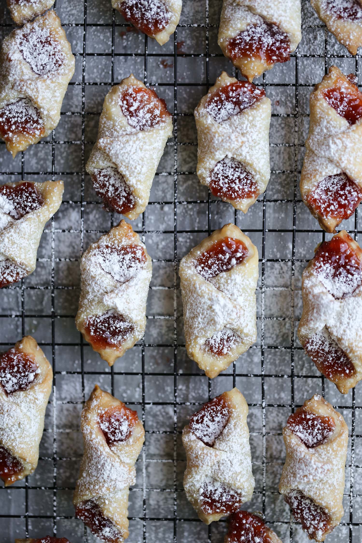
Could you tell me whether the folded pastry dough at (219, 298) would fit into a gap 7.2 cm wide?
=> yes
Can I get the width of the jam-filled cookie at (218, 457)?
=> That'd be about 2.7 cm.
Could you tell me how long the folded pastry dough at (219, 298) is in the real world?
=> About 6.4 cm.
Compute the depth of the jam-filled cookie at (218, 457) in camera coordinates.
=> Roughly 31.1 cm.
